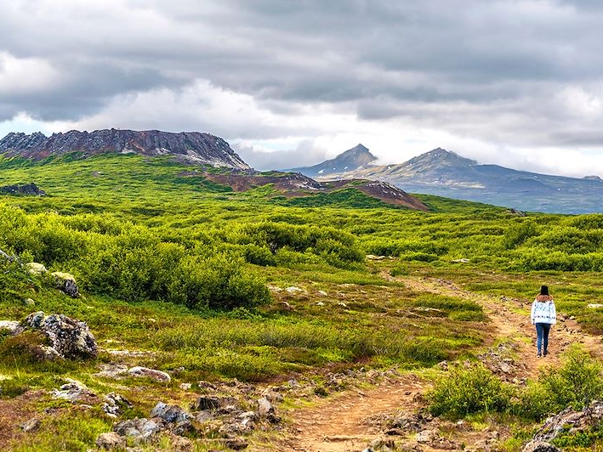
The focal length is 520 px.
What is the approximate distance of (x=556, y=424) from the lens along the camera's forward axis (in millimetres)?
9646

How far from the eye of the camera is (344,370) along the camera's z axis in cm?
1775

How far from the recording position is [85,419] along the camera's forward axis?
396 inches

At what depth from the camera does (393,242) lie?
7209cm

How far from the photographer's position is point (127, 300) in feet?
83.5

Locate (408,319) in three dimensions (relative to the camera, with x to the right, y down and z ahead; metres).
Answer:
(5.83, 5.13, 28.36)

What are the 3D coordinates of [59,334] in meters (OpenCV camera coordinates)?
(-6.96, 3.13, 14.79)

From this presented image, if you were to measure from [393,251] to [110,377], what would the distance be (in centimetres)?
5828

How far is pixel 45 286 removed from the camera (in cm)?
2240

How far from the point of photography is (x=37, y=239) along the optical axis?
28824mm

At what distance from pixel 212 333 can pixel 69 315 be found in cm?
594

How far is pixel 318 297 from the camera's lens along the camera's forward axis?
108ft

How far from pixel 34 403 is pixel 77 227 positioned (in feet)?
116

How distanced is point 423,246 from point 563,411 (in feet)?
194

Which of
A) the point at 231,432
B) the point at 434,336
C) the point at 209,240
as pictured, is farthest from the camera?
the point at 209,240

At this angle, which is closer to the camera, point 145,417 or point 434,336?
point 145,417

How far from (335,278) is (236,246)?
35.6ft

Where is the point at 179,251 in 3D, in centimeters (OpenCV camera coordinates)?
(-735, 156, 3092)

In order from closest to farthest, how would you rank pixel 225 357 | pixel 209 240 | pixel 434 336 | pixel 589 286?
1. pixel 225 357
2. pixel 434 336
3. pixel 589 286
4. pixel 209 240

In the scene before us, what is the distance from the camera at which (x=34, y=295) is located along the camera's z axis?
21.0 metres

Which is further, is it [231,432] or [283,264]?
[283,264]

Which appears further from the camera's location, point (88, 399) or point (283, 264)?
point (283, 264)

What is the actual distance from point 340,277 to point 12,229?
82.2 ft
